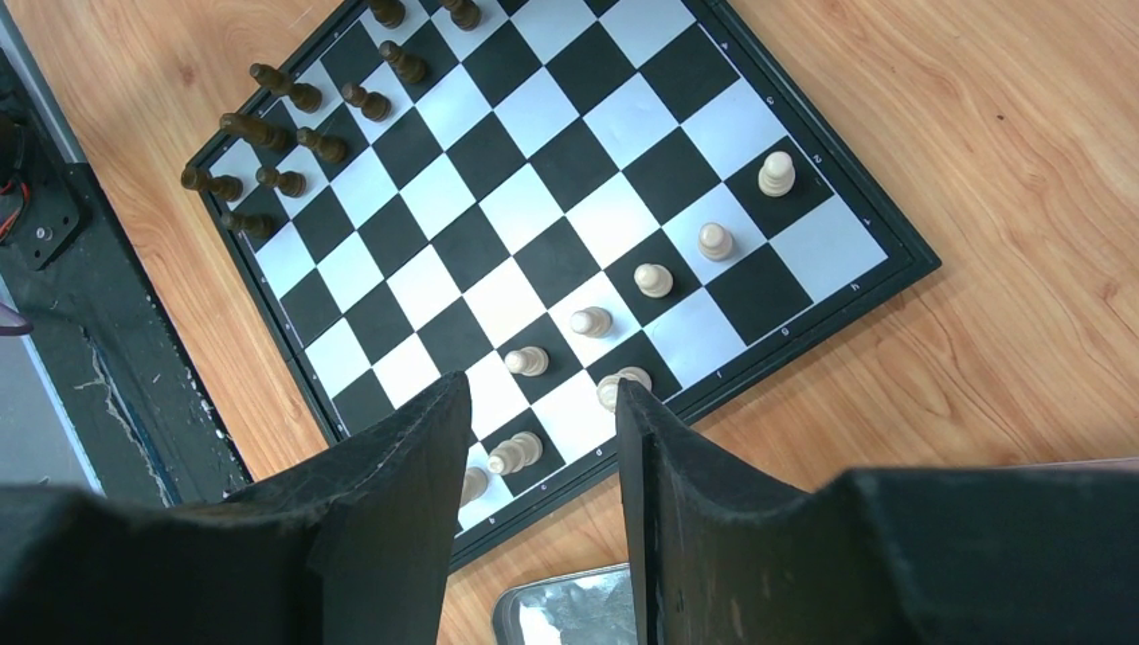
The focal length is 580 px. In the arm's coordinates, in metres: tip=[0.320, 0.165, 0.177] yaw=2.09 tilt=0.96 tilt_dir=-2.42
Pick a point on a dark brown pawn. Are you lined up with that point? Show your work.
Dark brown pawn: pixel (408, 66)
Going straight down, the gripper lands at: (641, 370)
Gap right in the picture ≈ -0.121 m
Gap up in the picture ≈ 0.167 m
Picture right, in the arm's axes = (cos(yaw), sin(yaw)) = (cos(2.09), sin(2.09)) = (-0.496, 0.868)
Picture up, in the arm's axes = (-sin(yaw), cos(yaw)) = (-0.868, -0.496)
Move = gap right × picture right + gap up × picture up = -0.121 × (-0.496, 0.868) + 0.167 × (-0.868, -0.496) = (-0.085, -0.188) m
Target = tip + move = (0.320, 0.165) + (-0.085, -0.188) = (0.235, -0.023) m
Distance to move = √((-0.085)² + (-0.188)²) = 0.206 m
Lined up (within 0.02 m)? 0.206 ≥ 0.02, so no
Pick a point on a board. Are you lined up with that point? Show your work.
Board: pixel (587, 128)
Going straight down, the gripper lands at: (641, 370)
Gap right in the picture ≈ -0.023 m
Gap up in the picture ≈ 0.124 m
Picture right, in the arm's axes = (cos(yaw), sin(yaw)) = (cos(2.09), sin(2.09)) = (-0.496, 0.868)
Picture up, in the arm's axes = (-sin(yaw), cos(yaw)) = (-0.868, -0.496)
Move = gap right × picture right + gap up × picture up = -0.023 × (-0.496, 0.868) + 0.124 × (-0.868, -0.496) = (-0.096, -0.081) m
Target = tip + move = (0.320, 0.165) + (-0.096, -0.081) = (0.224, 0.084) m
Distance to move = √((-0.096)² + (-0.081)²) = 0.126 m
Lined up (within 0.02 m)? 0.126 ≥ 0.02, so no
